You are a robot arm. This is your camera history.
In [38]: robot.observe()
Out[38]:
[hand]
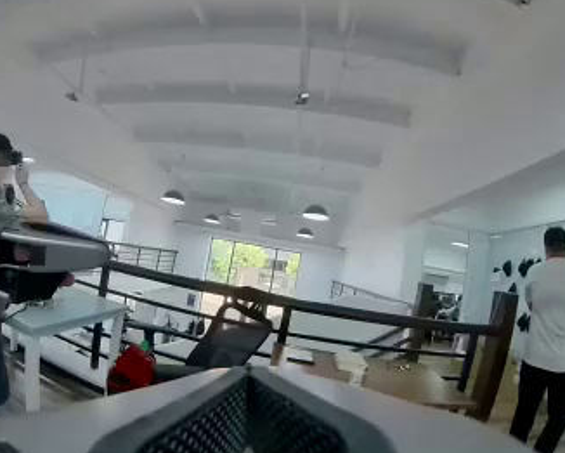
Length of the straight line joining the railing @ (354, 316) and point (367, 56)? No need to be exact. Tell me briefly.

Estimated: 2.6 meters.

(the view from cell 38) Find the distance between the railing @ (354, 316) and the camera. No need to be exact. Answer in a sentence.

It's 1.6 meters away.

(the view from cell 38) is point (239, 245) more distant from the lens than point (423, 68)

yes

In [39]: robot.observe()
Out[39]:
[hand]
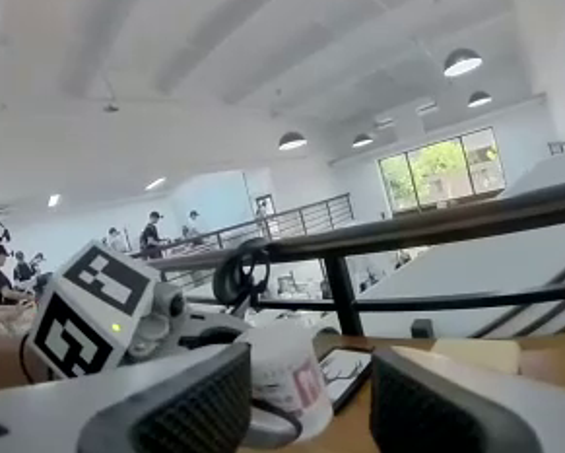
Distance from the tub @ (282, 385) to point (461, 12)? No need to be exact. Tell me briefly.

Approximately 5.6 meters.

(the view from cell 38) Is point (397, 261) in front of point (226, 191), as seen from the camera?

yes

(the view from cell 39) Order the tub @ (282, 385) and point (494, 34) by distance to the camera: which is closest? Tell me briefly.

Looks like the tub @ (282, 385).

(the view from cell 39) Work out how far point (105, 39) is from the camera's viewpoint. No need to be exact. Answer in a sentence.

The camera is 2.9 meters from point (105, 39).

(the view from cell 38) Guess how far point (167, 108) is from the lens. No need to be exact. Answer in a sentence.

I'd estimate 4.4 meters.

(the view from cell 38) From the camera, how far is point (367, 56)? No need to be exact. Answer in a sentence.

That's 2.6 meters.

